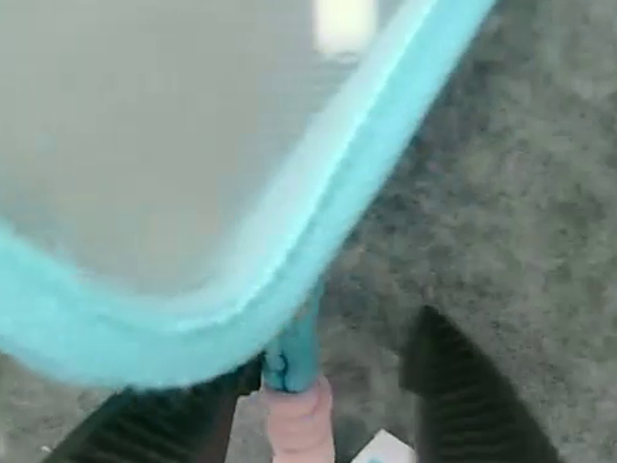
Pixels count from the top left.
As far as I can tell, point (409,214) is 15 centimeters from the camera.
In the real scene, point (250,171) and point (69,64) are separated by 5 centimeters, point to point.
Point (569,58) appears at a camera distance of 15 centimeters.
The estimated depth of point (250,171) from the camera is 15 centimeters.
From the lens, point (69,64) is about 14 centimeters away.
The 3D distance between point (409,214) and point (464,164) comes to 2 centimeters.
The range from the camera to point (347,297) is 15 centimeters.
The distance from the camera to point (382,16) is 15 centimeters.
